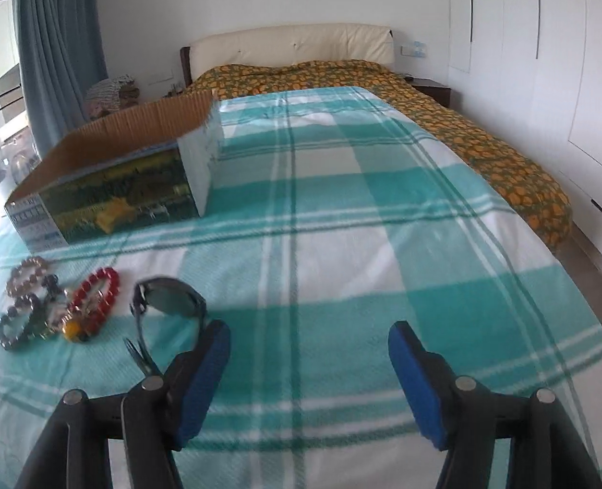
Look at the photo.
Operator: Going by depth from the camera, is the surface at (203, 143) the nearer one relative to the surface at (405, 46)? (yes/no)
Robot: Yes.
Operator: what is distance of the surface at (452, 185) to the camera
Robot: Looks like 29 centimetres.
Operator: Where along the depth axis is the surface at (476, 88), counting from the camera?
Robot: I'd say 188 centimetres.
Operator: ok so the surface at (178, 223) and the surface at (137, 69), which one is further away from the camera in this shot
Robot: The surface at (137, 69), by depth.
